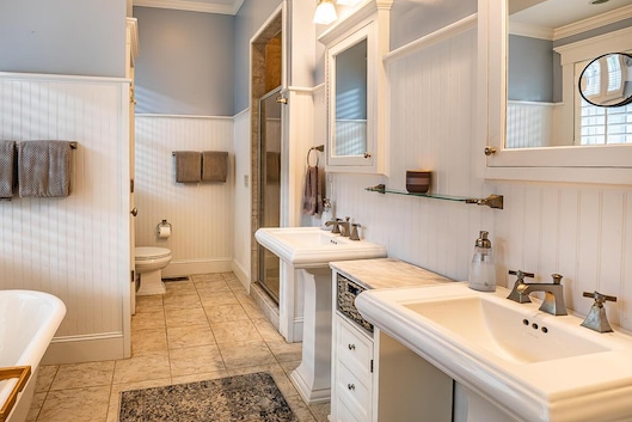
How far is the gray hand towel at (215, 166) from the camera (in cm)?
467.2
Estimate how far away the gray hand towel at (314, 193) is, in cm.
287.9
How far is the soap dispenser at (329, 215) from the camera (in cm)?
281.4
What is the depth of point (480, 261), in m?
1.453
